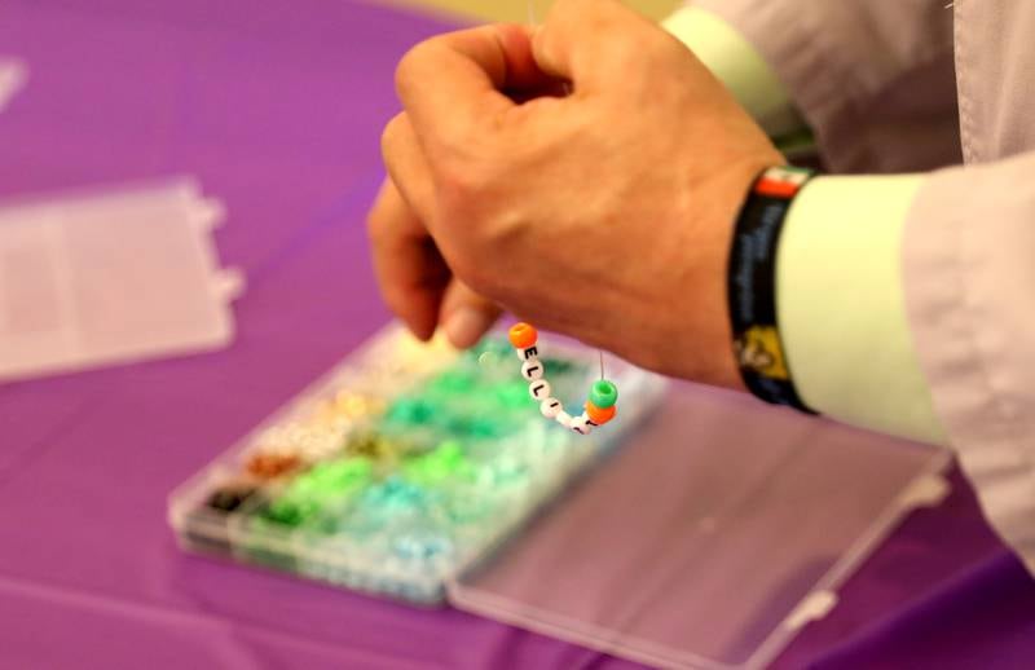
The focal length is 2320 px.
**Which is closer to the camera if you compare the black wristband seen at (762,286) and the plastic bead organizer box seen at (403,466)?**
black wristband

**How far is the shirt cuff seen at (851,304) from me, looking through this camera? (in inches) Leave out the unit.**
26.2

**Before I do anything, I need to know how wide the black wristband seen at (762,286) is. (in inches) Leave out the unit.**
0.5

